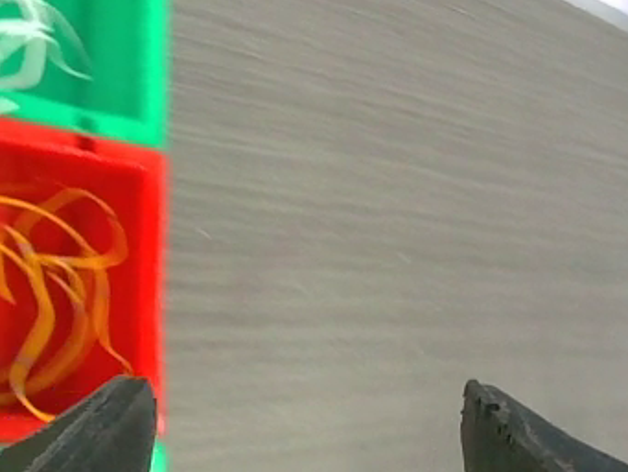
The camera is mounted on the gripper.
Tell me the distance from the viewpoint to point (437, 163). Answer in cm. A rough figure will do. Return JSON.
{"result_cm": 54}

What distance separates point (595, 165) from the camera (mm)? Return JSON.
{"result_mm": 675}

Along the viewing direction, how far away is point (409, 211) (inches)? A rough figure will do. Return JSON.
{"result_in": 20}

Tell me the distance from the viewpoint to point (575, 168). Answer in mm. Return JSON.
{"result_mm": 654}

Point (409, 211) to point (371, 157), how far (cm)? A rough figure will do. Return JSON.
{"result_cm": 5}

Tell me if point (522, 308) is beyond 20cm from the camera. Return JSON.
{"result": true}

